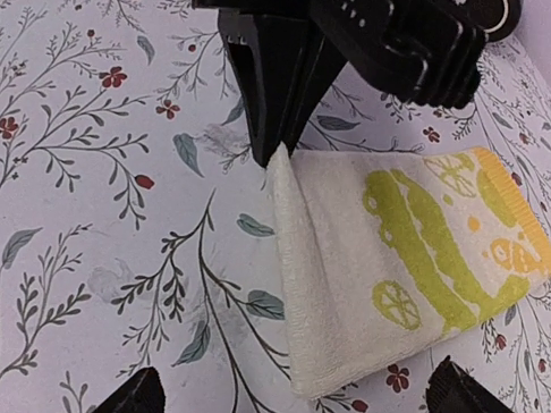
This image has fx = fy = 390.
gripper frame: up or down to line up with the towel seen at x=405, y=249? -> Down.
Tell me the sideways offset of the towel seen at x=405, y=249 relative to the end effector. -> 6.9 cm to the right.
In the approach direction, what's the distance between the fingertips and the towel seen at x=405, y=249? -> Around 13.0 cm.
